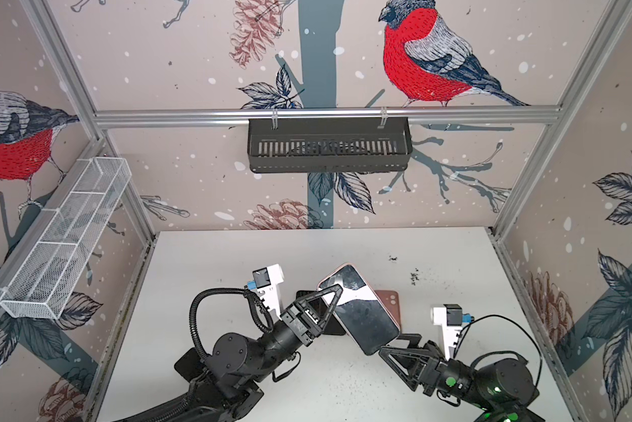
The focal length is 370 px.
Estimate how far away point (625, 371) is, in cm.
77.5
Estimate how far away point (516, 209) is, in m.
1.199
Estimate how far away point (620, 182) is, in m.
0.779
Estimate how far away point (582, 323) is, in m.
0.895
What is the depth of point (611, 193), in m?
0.804
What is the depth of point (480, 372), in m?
0.575
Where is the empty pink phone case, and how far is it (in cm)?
(389, 300), 107.1 cm
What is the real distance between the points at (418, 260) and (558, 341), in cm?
43.2
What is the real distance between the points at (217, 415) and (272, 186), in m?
0.784
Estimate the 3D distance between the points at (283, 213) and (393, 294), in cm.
45.2
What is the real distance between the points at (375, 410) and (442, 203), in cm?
71.6
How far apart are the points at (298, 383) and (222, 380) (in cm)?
41.4
